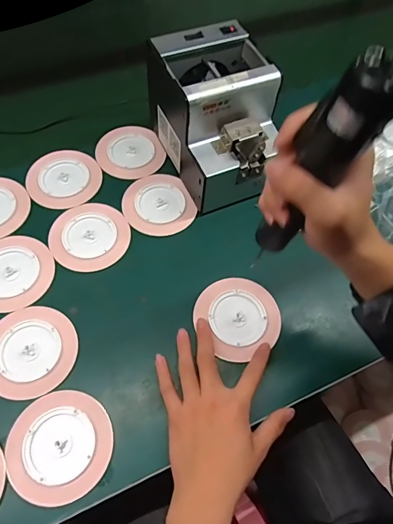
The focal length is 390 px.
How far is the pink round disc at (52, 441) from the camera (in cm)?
38.1
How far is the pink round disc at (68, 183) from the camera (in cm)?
53.6
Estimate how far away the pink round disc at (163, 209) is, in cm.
52.4
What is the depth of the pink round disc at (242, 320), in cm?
45.6
